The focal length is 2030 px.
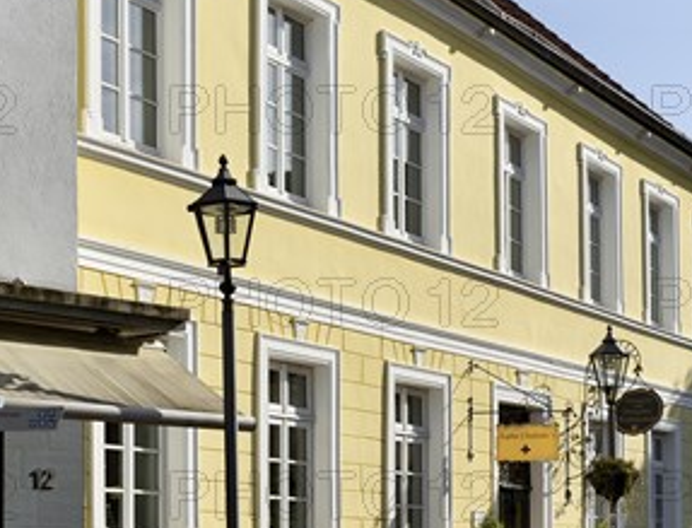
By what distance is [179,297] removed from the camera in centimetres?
1660

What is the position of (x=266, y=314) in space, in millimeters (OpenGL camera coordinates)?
(-702, -447, -17939)

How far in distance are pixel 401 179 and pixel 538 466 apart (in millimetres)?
4663

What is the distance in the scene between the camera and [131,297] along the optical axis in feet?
51.8

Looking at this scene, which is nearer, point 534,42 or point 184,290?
point 184,290

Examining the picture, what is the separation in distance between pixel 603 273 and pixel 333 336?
8680 mm

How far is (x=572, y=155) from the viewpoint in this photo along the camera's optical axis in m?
25.6

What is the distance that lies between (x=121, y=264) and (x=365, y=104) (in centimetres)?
494

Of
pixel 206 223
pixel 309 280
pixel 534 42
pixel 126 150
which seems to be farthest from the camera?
pixel 534 42

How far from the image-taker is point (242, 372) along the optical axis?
57.2ft

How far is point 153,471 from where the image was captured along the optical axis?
16.4 metres

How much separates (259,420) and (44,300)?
472 cm

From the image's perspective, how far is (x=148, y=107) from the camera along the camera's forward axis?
1679 cm

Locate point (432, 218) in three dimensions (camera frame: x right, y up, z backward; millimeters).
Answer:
(924, 488, -21557)

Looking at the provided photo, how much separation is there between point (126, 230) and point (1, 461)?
3.00 metres

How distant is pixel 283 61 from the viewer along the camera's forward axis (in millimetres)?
18713

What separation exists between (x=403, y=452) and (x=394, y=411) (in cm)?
65

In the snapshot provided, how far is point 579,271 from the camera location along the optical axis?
25660mm

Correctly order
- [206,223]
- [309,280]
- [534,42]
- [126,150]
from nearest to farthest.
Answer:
[206,223]
[126,150]
[309,280]
[534,42]

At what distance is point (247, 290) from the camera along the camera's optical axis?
17.6 meters

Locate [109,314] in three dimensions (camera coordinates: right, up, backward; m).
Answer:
(-1.58, -0.34, -13.63)

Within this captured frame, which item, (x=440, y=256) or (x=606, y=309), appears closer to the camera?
(x=440, y=256)

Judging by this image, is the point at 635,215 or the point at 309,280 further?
the point at 635,215
